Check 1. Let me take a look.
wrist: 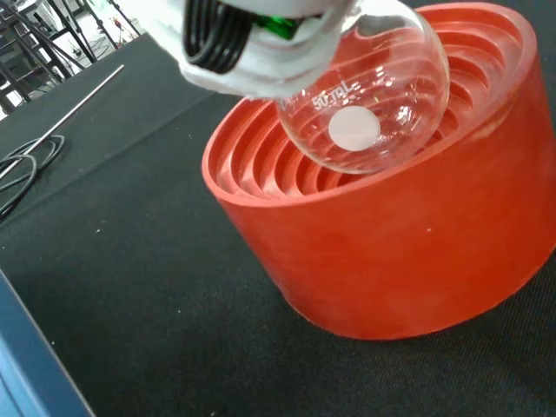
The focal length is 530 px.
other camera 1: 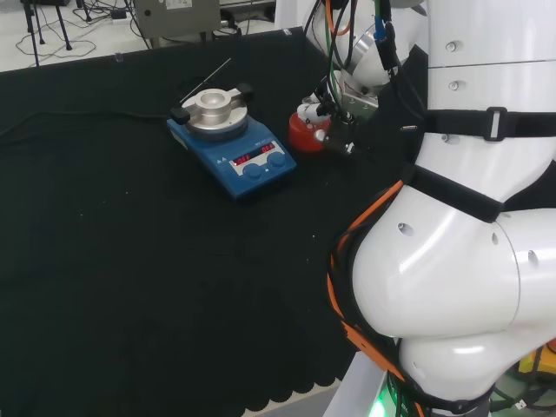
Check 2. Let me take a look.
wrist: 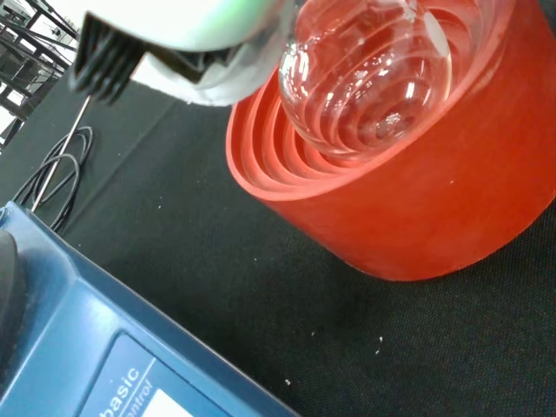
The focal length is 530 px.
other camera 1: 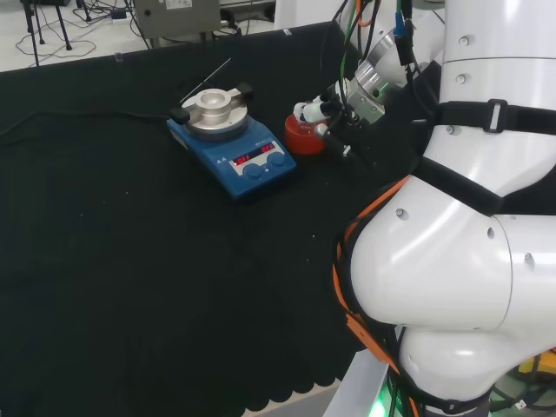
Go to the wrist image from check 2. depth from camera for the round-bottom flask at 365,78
14.3 centimetres.
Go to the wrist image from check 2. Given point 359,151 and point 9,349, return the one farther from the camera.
Point 9,349.
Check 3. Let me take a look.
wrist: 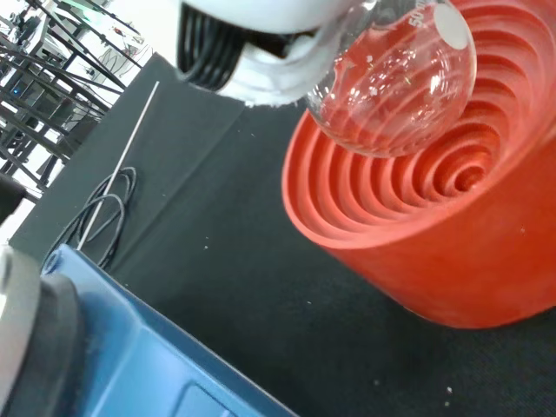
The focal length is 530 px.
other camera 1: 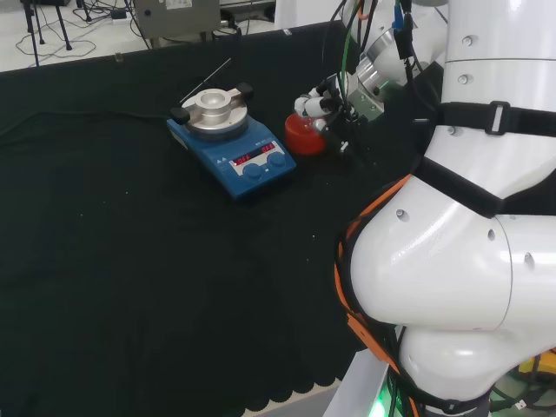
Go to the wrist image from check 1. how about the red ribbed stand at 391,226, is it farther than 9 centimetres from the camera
Yes.
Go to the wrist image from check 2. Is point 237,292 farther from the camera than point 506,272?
Yes.
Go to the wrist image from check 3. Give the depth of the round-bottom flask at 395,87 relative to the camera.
13.7 centimetres.
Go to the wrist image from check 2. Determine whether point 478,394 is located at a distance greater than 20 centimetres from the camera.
No.
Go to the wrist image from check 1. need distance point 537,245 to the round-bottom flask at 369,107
5.3 centimetres.
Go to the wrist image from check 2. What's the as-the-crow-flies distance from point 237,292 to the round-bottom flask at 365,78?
10.2 centimetres.
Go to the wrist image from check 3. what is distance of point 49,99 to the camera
307.6 centimetres.
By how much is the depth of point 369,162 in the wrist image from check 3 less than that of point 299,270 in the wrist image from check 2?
2.6 centimetres.
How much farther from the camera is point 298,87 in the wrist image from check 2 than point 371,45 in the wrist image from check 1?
2.2 centimetres.
